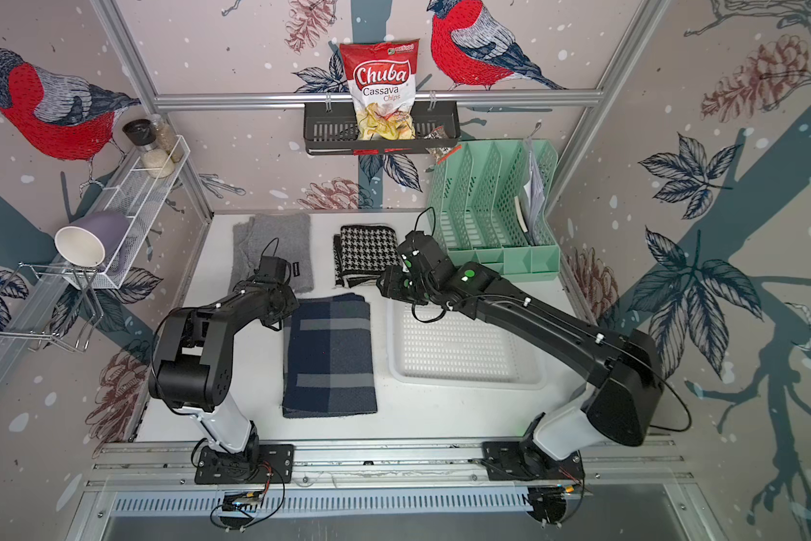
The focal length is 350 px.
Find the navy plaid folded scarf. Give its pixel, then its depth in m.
(330, 373), 0.857 m
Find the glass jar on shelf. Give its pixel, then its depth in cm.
(165, 137), 86.5 cm
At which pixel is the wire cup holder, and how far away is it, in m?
(44, 304), 0.598 m
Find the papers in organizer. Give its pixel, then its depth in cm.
(529, 206), 94.2 cm
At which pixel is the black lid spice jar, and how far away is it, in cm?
(142, 133), 79.3 cm
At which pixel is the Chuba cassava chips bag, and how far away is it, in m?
(385, 106), 0.866 m
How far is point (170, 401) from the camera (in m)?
0.484
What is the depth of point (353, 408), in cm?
81.6
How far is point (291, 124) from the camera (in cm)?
103.3
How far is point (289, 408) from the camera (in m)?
0.800
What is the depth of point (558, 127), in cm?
106.3
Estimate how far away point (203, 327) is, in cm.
52.8
